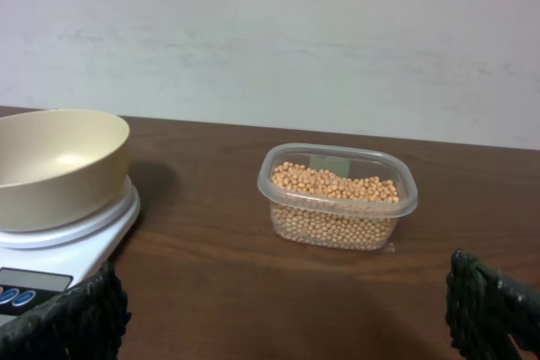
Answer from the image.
<question>can u tell if the bowl at pixel column 43, row 158 is left or right of gripper
1. left
2. right</question>
<answer>1</answer>
<question>From the wrist camera, does the scale at pixel column 19, row 267 show up left or right of the gripper?
1. right
2. left</question>
<answer>2</answer>
<question>Tell me the along-axis distance from the gripper's tips to the scale at pixel column 19, row 267.
1. 22.2 centimeters
2. 14.8 centimeters
3. 33.3 centimeters</question>
<answer>2</answer>
